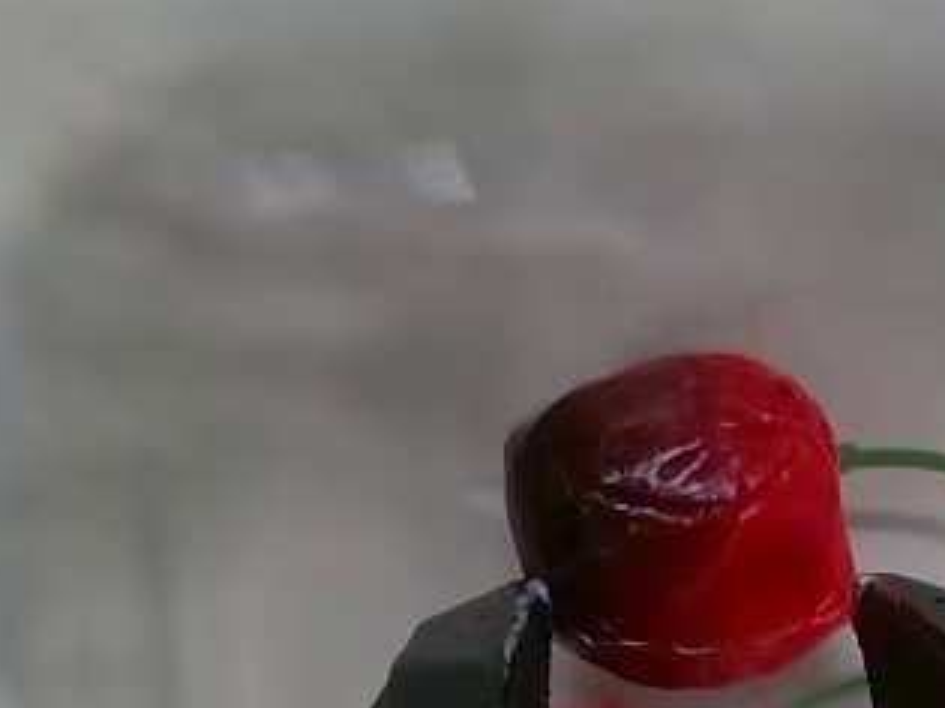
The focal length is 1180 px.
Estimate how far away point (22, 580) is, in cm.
11.3
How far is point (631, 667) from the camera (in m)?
0.100
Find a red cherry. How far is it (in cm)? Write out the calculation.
Position in the image: (676, 517)
Edges: (642, 363), (722, 681)
Size in the image = sqrt((722 - 642)^2 + (681 - 363)^2) = 328 px
Physical size: about 2.9 cm
Distance from the camera = focal length * physical size / size in the image = 1180 * 2.9 / 328 = 10.4 cm
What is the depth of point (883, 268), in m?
0.112
